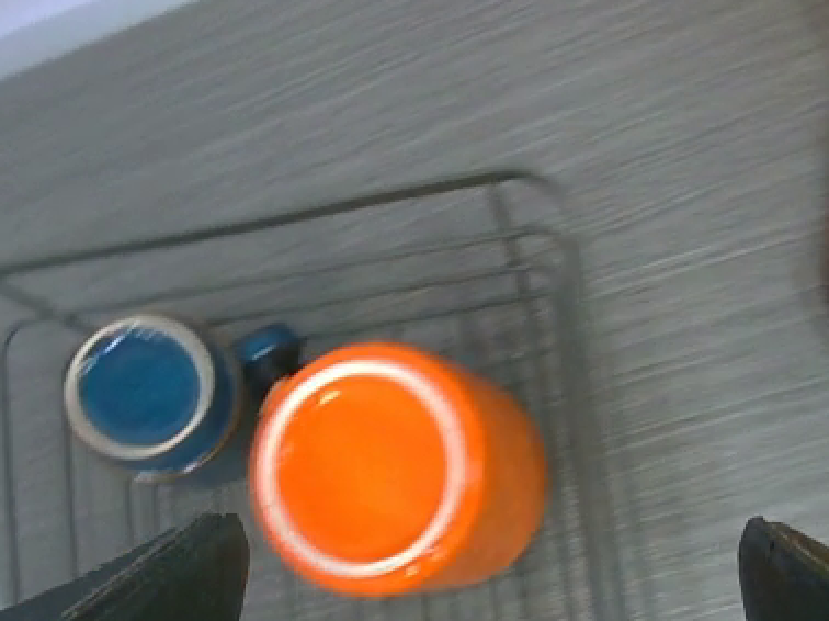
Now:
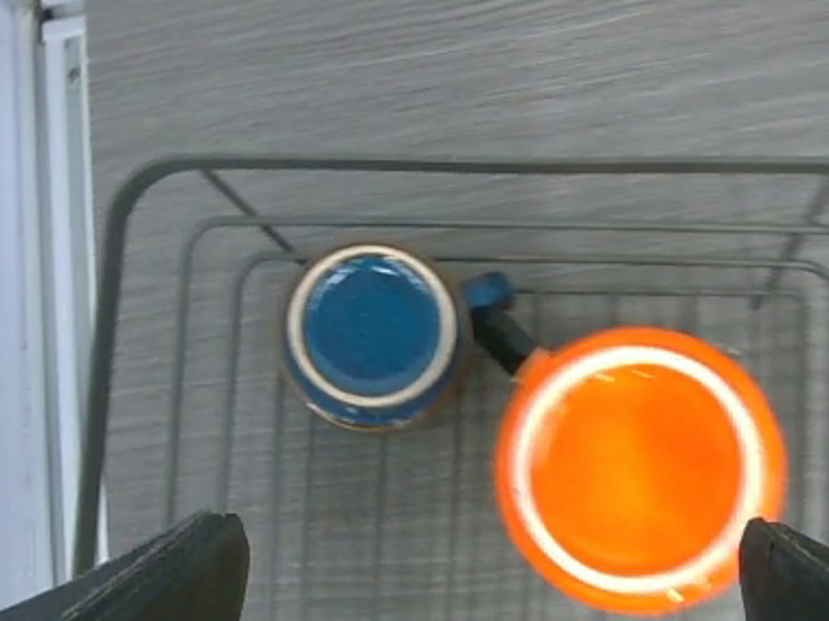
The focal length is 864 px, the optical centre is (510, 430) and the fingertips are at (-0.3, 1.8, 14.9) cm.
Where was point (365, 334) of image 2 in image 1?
[136, 394]
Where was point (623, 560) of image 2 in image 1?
[363, 550]
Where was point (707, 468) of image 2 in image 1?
[417, 456]
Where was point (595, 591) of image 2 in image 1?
[344, 580]
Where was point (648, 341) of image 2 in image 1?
[356, 355]
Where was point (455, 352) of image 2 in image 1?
[217, 396]
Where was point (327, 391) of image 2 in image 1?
[109, 450]
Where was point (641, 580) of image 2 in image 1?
[380, 563]
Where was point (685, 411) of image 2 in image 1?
[393, 410]
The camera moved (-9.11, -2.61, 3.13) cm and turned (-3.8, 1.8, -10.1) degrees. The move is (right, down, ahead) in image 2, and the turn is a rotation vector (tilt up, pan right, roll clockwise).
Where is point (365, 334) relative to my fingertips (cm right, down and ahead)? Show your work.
In image 1: (136, 394)
Lens distortion: small
Without the rotation = (136, 394) rotated by (3.8, -1.8, 10.1) degrees = (118, 267)
Parallax in x = 118 - 365 = -247 px
Pixels from centre = 118 - 510 = -392 px
Depth = (focal length * move right - pixels from centre * move ahead) / parallax = (864 * (-9.11) - (-392) * 3.13) / (-247) = (-7871.04 - (-1226.96)) / (-247) = -6644.08 / (-247) = 26.9 cm
Right of the camera = (x - centre x) * depth / focal length = (365 - 510) * 26.9 / 864 = -4.5 cm
Down from the camera = (y - centre y) * depth / focal length = (334 - 430) * 26.9 / 864 = -3.0 cm
Offset = (right, down, depth) - fingertips = (-4.5, -3.0, 26.9) - (-0.3, 1.8, 14.9) = (-4.2, -4.8, 12.0) cm
Between the fingers? no
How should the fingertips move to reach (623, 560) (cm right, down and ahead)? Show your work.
In image 1: (363, 550)
Lens distortion: small
Without the rotation = (363, 550) rotated by (3.8, -1.8, 10.1) degrees = (322, 463)
Parallax in x = 322 - 623 = -301 px
Pixels from centre = 322 - 510 = -188 px
Depth = (focal length * move right - pixels from centre * move ahead) / parallax = (864 * (-9.11) - (-188) * 3.13) / (-301) = (-7871.04 - (-588.44)) / (-301) = -7282.6 / (-301) = 24.2 cm
Right of the camera = (x - centre x) * depth / focal length = (623 - 510) * 24.2 / 864 = 3.2 cm
Down from the camera = (y - centre y) * depth / focal length = (560 - 430) * 24.2 / 864 = 3.6 cm
Offset = (right, down, depth) - fingertips = (3.2, 3.6, 24.2) - (-0.3, 1.8, 14.9) = (3.5, 1.8, 9.3) cm
Between the fingers? no
